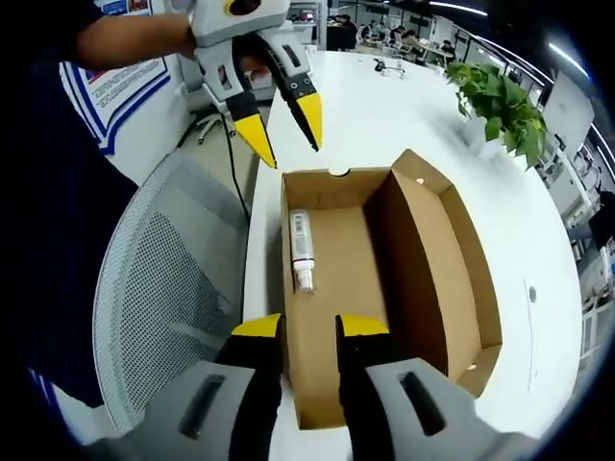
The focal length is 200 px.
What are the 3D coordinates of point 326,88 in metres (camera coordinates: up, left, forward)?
(0.504, -0.066, 0.610)

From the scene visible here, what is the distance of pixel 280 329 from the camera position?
9.2 cm

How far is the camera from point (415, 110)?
544 mm

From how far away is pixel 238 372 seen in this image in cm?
5.4

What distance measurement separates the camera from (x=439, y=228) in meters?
0.256

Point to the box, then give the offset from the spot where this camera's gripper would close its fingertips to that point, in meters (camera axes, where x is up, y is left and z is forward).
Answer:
(339, 298), offset (-0.041, -0.031, 0.132)

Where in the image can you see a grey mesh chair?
(167, 289)

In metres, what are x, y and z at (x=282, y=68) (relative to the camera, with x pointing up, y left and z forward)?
(0.135, 0.022, 0.132)

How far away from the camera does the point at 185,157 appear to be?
22.4 cm

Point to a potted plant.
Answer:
(500, 106)

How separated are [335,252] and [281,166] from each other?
0.210m

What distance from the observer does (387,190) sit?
274 millimetres

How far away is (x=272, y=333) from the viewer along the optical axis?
84 mm

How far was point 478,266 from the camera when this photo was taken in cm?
23.6

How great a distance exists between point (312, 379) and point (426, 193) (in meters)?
0.326

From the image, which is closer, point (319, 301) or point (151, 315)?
point (151, 315)

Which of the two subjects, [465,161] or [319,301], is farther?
[465,161]

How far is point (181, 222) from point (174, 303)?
0.105 m

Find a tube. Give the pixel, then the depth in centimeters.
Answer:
[302,248], 26.8 centimeters

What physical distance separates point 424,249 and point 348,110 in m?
0.484

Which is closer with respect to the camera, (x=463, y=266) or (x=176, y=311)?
(x=176, y=311)
